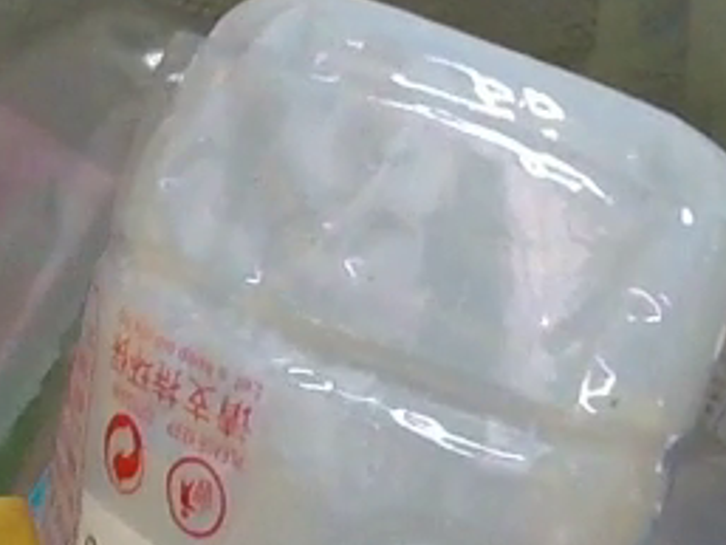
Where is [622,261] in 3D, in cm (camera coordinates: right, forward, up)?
(2.0, 8.5, 0.1)

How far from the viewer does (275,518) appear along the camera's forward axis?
0.269ft

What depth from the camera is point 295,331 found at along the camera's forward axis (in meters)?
0.08

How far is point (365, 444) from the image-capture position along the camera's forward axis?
0.08 m

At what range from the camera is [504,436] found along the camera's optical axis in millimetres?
82

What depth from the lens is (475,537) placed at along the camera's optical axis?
82mm

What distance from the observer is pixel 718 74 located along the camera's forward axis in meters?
0.14

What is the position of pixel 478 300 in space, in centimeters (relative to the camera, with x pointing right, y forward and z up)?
(0.9, 8.3, -0.2)

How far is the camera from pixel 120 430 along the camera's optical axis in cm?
8.8

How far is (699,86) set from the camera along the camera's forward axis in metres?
0.15

